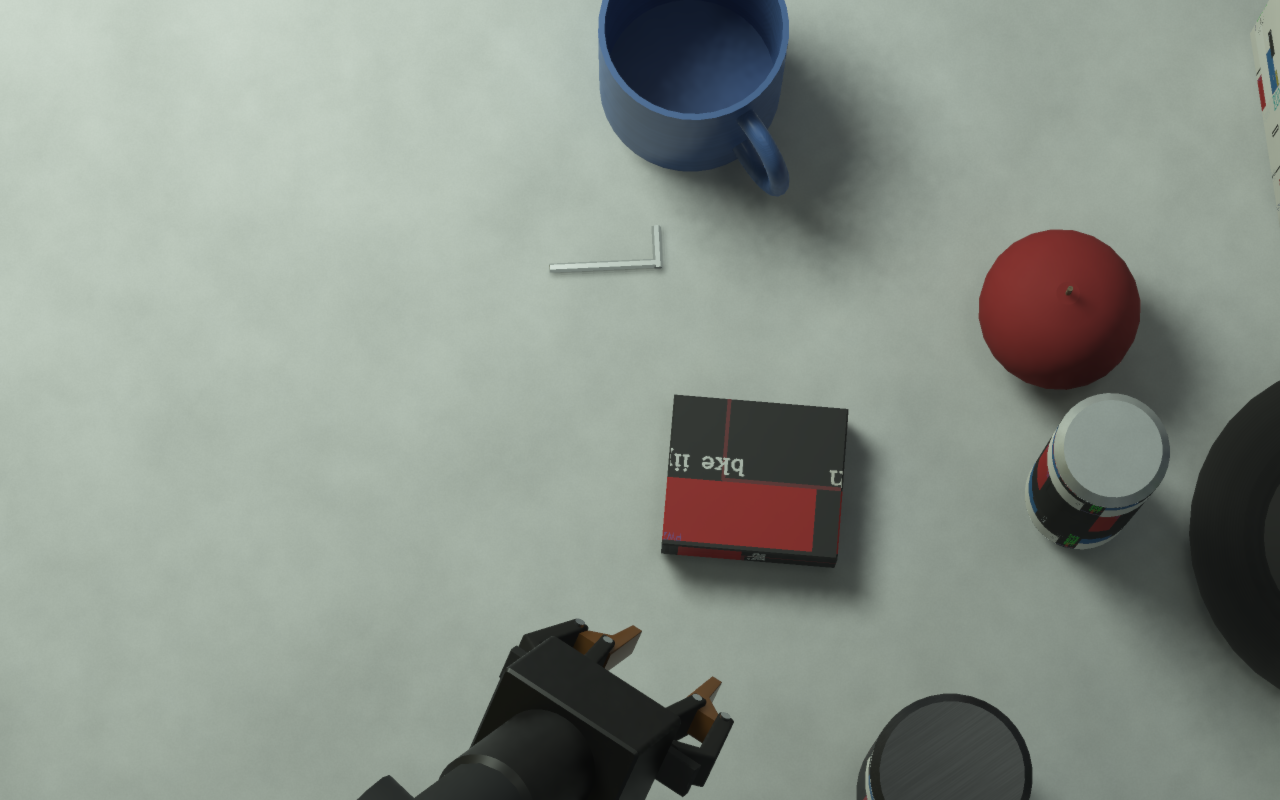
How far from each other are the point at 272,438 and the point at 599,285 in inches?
7.01

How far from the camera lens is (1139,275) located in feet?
6.051

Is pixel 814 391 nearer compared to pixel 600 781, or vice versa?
pixel 600 781

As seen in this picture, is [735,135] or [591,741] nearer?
[591,741]

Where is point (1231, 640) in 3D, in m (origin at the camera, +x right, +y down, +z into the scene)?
(0.285, 0.116, 1.795)

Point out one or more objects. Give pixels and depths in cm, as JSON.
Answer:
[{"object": "box", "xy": [755, 481], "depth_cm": 179.4}, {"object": "hex key", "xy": [617, 263], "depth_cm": 184.0}]

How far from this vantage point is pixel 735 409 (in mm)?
1801

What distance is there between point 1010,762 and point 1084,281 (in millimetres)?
240

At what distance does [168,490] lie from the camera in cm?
182.2

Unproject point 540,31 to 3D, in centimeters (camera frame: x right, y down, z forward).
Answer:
(-5.0, -18.5, 186.7)

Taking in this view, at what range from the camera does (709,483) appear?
1.794 m

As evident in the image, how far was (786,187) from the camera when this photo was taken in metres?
1.793

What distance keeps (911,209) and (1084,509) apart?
0.214 meters

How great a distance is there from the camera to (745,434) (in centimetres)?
179.9

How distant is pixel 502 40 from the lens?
6.122 feet

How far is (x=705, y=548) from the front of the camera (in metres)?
1.789

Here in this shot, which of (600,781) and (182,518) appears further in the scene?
(182,518)

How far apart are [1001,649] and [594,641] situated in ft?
0.842
